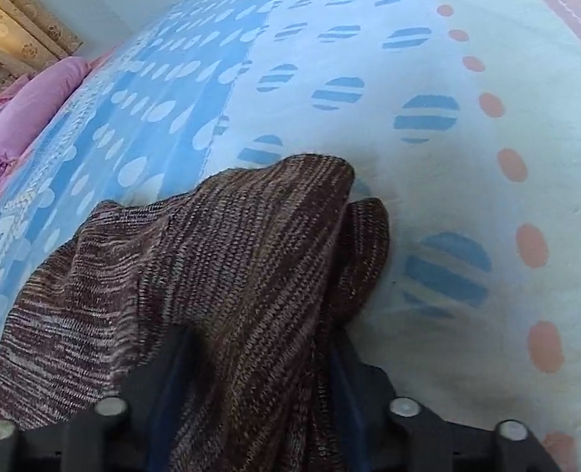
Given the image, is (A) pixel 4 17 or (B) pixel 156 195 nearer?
(B) pixel 156 195

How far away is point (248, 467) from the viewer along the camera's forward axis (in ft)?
0.280

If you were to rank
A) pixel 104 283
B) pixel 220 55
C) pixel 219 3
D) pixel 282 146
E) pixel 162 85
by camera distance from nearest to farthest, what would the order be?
pixel 104 283 → pixel 282 146 → pixel 220 55 → pixel 162 85 → pixel 219 3

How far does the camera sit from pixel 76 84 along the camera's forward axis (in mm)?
1075

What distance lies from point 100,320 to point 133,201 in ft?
0.395

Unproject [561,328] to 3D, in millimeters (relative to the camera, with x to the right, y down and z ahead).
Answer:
(73, 24, 79)

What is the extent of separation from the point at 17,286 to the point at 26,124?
841mm

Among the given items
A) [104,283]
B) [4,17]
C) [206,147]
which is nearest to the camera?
[104,283]

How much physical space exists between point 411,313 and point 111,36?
2.345 metres

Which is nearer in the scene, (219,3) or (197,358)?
(197,358)

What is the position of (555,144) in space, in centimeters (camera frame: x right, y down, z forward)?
(9.5, -3.2, 10.8)

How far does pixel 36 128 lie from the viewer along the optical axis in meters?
0.905

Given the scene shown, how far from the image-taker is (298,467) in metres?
0.087

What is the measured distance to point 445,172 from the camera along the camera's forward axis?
0.128 meters

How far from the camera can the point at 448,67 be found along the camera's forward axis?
6.24 inches

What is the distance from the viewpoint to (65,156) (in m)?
0.465

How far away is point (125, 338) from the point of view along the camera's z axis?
0.397 feet

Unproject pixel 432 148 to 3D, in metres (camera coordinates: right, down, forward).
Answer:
(0.055, -0.034, 0.137)

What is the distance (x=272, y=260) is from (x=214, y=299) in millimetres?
21

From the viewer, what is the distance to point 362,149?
15.6 cm

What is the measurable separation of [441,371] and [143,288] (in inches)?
3.86

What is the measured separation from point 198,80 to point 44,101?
3.191 ft

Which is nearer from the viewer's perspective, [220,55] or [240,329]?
[240,329]
